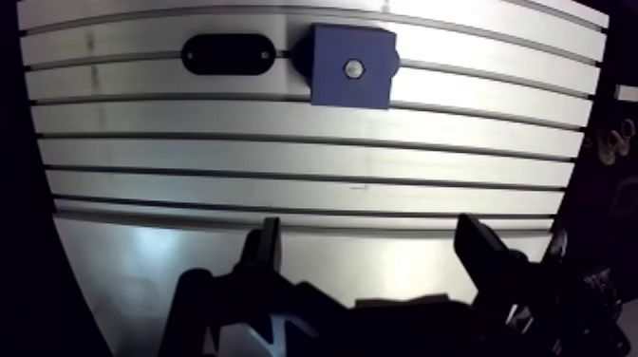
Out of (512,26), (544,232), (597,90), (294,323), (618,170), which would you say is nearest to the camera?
(294,323)

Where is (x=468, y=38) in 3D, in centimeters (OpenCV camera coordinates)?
(18.7, -16.5, 36.4)

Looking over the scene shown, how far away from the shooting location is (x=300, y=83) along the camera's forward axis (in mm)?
396

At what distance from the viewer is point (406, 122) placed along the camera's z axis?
1.369 ft

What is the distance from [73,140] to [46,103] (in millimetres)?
70

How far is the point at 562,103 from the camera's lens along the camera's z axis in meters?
0.397

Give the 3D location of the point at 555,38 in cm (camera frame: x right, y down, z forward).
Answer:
(31.8, -18.3, 35.6)

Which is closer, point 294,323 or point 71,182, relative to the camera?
point 294,323

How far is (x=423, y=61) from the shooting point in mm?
380

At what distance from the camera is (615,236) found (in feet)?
5.678

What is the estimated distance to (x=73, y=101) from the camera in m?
0.402

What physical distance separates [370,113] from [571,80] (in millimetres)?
290

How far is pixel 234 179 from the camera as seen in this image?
453 mm

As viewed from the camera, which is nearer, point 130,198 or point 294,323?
point 294,323

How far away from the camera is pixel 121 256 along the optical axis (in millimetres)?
502

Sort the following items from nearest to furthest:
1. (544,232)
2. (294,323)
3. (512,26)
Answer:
(294,323) < (512,26) < (544,232)

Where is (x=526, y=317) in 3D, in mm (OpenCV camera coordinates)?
(422, 258, 566)

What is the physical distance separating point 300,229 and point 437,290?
0.250 metres

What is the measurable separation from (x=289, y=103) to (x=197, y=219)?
0.675ft

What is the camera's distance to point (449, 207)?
0.475 metres

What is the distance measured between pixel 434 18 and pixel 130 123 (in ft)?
1.250

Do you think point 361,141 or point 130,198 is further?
point 130,198

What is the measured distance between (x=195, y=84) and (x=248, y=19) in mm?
97
